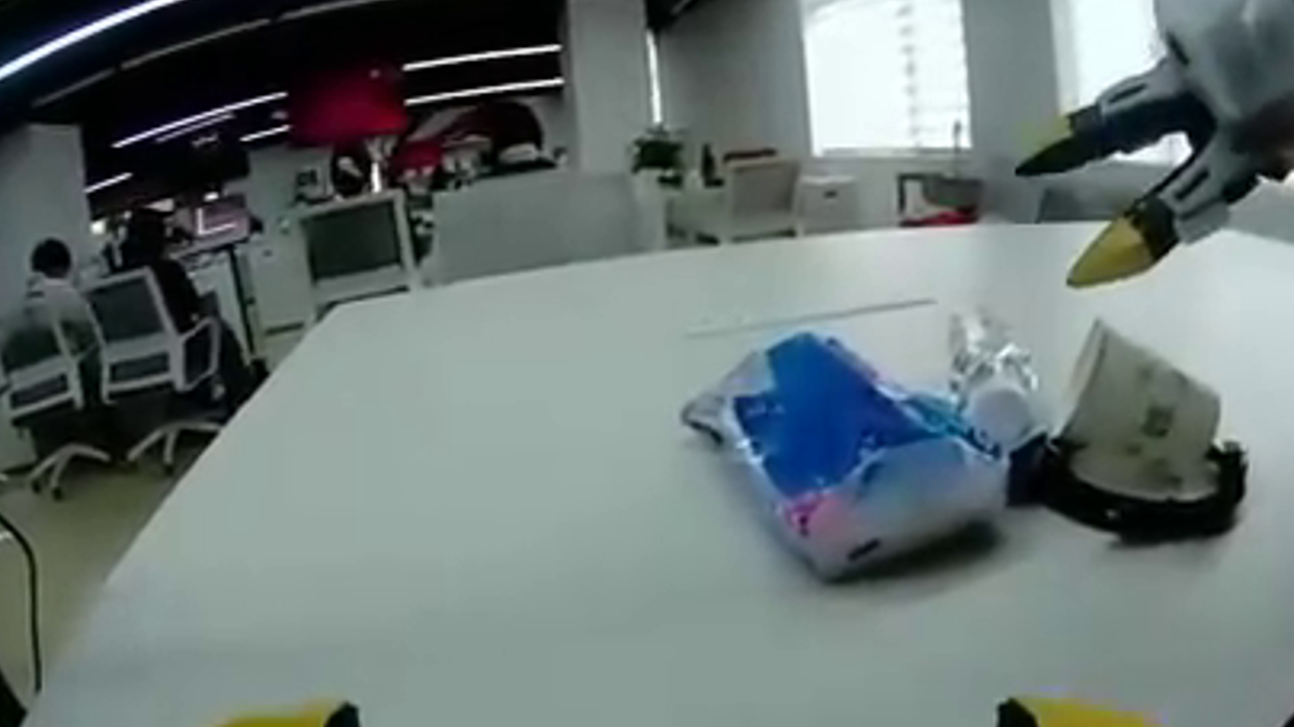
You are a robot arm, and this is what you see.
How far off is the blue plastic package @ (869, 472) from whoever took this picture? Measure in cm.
I'd say 26.4cm.
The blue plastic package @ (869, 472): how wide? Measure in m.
Approximately 0.085m.
